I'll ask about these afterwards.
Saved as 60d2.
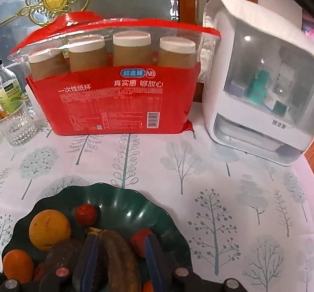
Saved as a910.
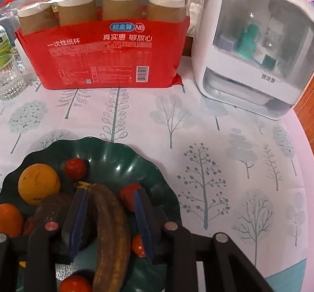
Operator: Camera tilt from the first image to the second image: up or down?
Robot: down
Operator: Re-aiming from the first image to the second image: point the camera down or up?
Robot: down
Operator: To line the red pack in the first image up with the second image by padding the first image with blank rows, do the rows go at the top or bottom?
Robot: bottom
